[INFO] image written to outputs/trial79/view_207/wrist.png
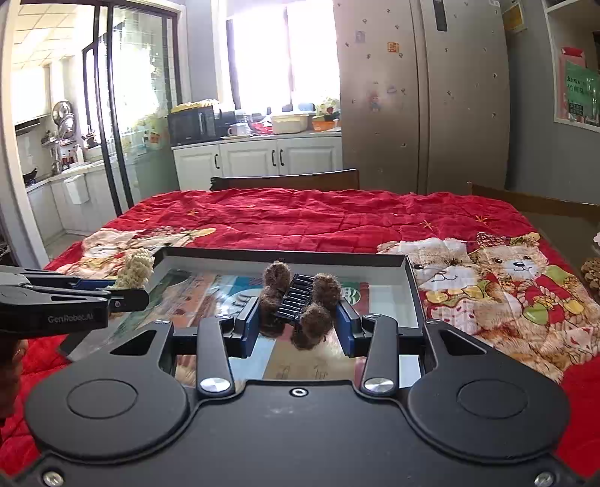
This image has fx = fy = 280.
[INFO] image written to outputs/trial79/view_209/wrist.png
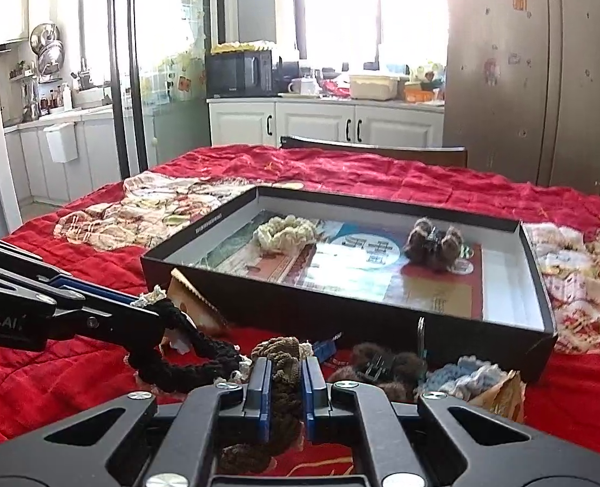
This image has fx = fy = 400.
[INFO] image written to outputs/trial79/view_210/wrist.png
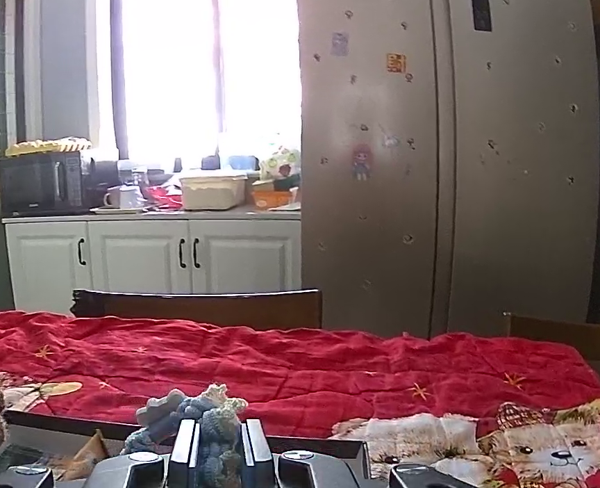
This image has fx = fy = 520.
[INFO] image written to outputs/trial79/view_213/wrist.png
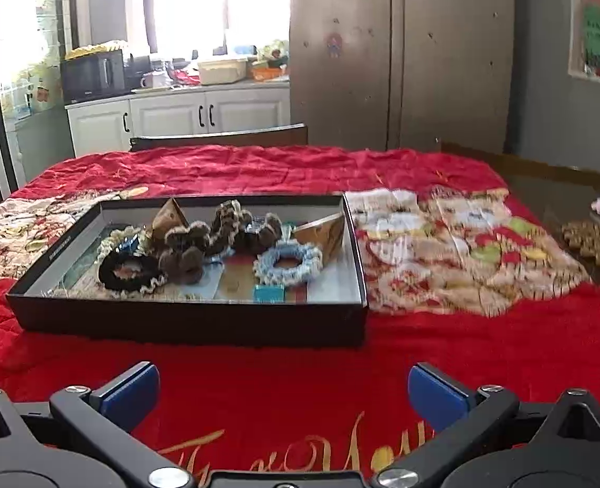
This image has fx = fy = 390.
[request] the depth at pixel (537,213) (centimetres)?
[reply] Approx. 55.2cm
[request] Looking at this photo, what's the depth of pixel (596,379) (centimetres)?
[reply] Approx. 23.7cm
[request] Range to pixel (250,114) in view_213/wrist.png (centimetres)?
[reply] Approx. 188.0cm
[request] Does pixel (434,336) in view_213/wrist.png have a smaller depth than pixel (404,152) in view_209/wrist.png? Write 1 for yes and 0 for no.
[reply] 1
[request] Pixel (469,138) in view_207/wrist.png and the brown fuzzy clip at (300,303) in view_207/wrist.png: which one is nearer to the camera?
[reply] The brown fuzzy clip at (300,303) in view_207/wrist.png
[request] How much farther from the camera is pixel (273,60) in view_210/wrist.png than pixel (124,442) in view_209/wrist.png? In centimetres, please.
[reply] 217.8cm
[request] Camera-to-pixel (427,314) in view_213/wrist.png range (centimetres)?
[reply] Approx. 32.4cm
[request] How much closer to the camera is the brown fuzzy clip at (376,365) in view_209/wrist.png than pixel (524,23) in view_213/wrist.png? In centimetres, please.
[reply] 102.4cm
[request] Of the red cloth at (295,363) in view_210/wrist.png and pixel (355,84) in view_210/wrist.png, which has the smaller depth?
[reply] The red cloth at (295,363) in view_210/wrist.png
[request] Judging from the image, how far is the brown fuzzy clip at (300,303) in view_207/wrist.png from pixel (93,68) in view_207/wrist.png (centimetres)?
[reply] Approx. 211.1cm
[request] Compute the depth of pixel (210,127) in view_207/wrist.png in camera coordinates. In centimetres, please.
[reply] Approx. 187.1cm
